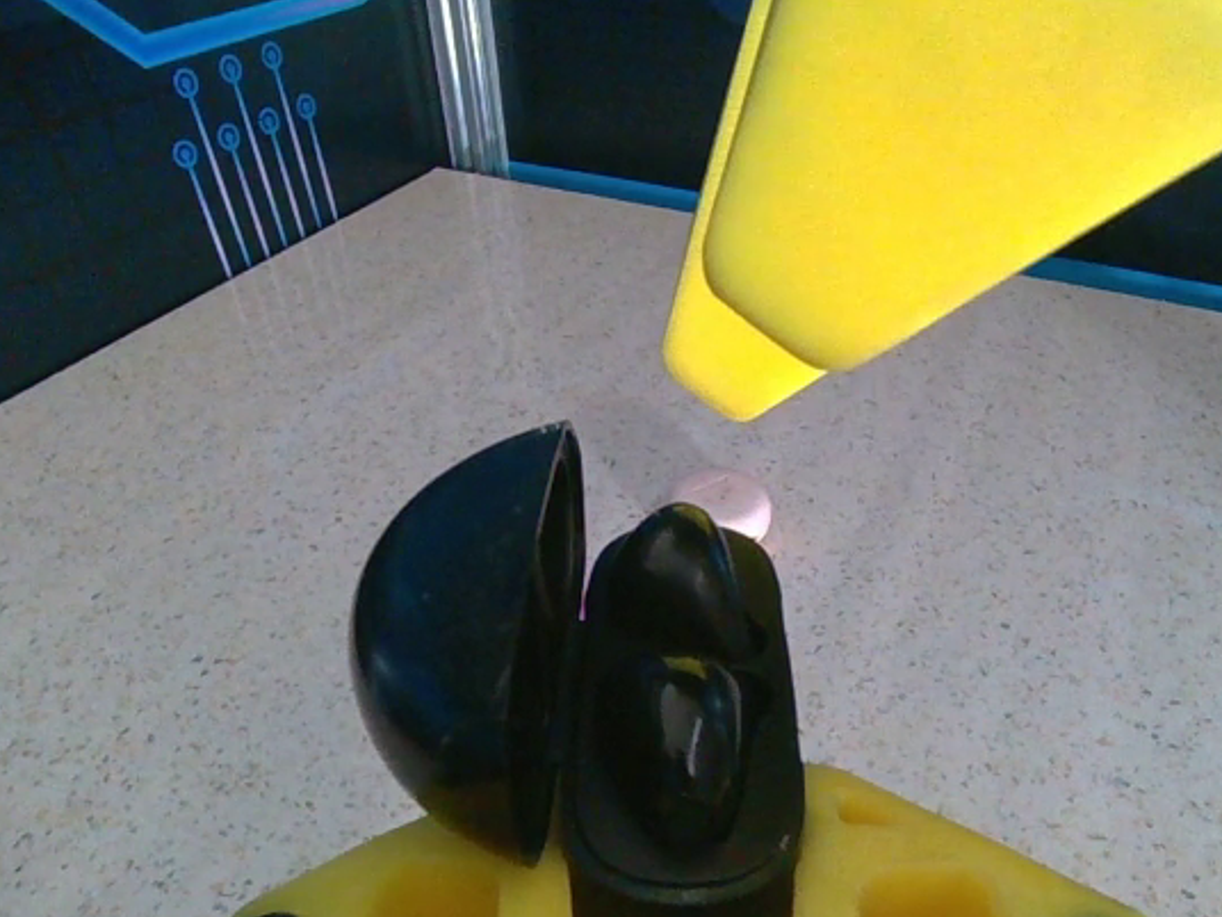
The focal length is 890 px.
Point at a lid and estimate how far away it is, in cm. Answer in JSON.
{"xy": [468, 601], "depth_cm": 6.7}
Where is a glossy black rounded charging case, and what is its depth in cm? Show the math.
Position in the image: (650, 705)
Endpoints: (411, 505), (792, 866)
Size in the image = sqrt((792 - 411)**2 + (866 - 505)**2) = 525 px
True size ~ 4.1 cm
Depth = focal length * true size / size in the image = 890 * 4.1 / 525 = 7.0 cm
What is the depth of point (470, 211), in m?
0.713
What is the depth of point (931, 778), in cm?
31.6
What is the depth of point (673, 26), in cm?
68.9
